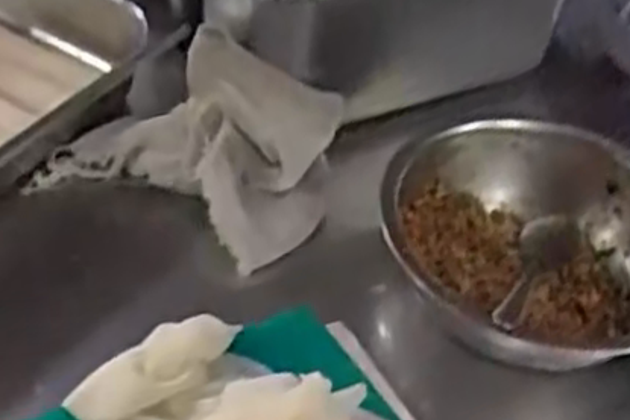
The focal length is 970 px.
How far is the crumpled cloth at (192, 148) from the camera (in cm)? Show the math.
Edge pixels: (81, 135), (314, 232)
Actual size ≈ 18.1 cm
Size in the image = √((314 - 81)² + (232 - 135)²) = 252 px
Depth = focal length × actual size / size in the image = 970 × 18.1 / 252 = 69.7 cm
